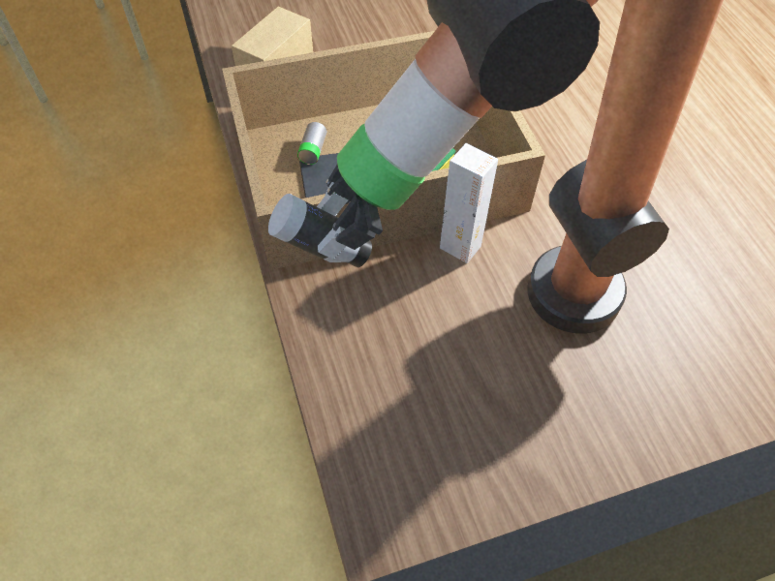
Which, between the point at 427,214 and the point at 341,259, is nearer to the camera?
the point at 341,259

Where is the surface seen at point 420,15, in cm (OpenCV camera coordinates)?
(6.4, -52.4, 132.1)

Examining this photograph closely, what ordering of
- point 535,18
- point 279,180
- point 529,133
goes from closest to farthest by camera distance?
point 535,18
point 529,133
point 279,180

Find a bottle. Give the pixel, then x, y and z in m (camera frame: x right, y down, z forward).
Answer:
[310, 229], at (-0.071, -0.056, 0.639)

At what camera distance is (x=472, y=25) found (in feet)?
1.659

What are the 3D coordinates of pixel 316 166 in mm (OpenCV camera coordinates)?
(-112, -195, 1088)

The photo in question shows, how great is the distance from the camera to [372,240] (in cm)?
100.3

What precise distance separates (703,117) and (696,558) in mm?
890

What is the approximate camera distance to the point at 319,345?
92.5cm

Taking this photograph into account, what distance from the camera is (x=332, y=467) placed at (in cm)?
83.3

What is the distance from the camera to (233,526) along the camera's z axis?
1608 millimetres

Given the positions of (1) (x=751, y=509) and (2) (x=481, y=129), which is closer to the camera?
(1) (x=751, y=509)

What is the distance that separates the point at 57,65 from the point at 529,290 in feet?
7.294

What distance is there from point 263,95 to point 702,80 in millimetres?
763

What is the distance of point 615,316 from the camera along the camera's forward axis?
0.932 m

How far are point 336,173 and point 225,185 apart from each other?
1.597 m

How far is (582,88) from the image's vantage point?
1209 mm

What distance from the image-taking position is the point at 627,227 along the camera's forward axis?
0.761 metres
